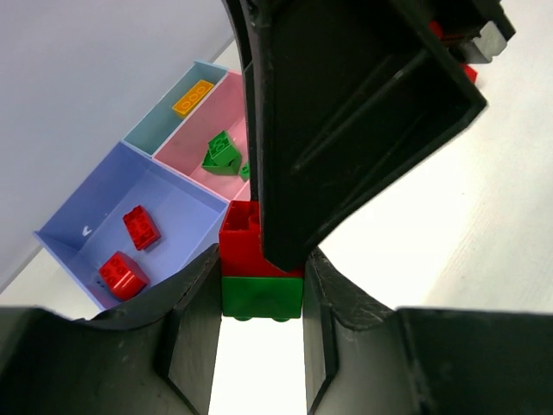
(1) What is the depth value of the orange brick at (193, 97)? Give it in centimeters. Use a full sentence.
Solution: The orange brick at (193, 97) appears at a camera distance of 49.5cm.
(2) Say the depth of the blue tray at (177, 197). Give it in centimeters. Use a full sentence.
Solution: From the lens, the blue tray at (177, 197) is about 48.0cm away.
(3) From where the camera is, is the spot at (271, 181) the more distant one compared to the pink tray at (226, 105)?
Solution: No
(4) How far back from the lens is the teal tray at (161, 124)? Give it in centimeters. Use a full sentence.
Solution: The distance from the camera to the teal tray at (161, 124) is 50.4cm.
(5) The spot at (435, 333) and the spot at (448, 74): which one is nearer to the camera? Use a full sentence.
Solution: Measured from the camera, the closer of the spot at (435, 333) and the spot at (448, 74) is the spot at (435, 333).
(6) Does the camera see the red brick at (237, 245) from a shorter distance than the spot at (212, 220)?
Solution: Yes
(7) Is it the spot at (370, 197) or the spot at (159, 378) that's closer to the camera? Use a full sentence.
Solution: From the camera's viewpoint, the closer of the spot at (370, 197) and the spot at (159, 378) is the spot at (159, 378).
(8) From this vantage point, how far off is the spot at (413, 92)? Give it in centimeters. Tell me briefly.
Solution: The depth of the spot at (413, 92) is 9.5cm.
